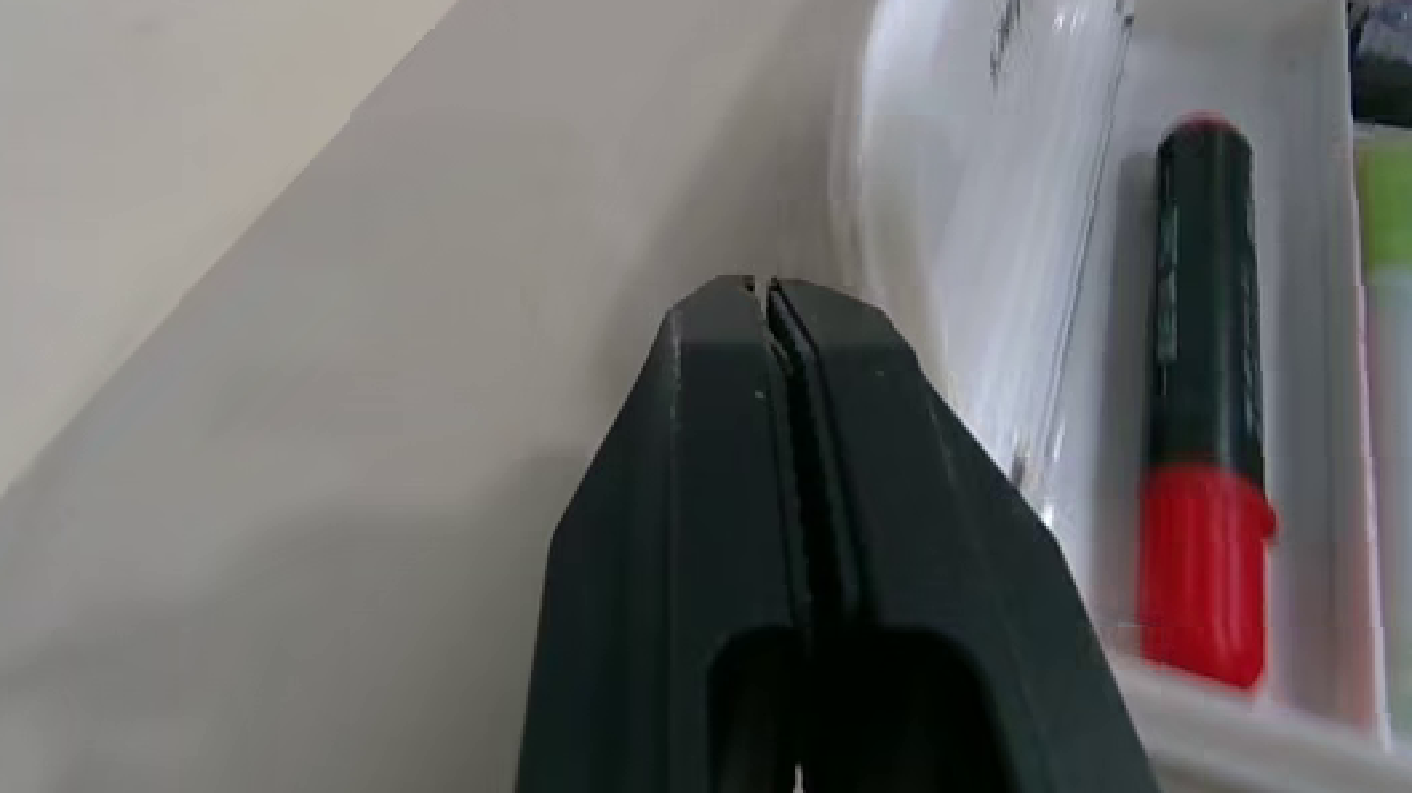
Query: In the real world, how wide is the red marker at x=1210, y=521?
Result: 1.6 cm
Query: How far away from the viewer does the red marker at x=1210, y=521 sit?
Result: 14.7 cm
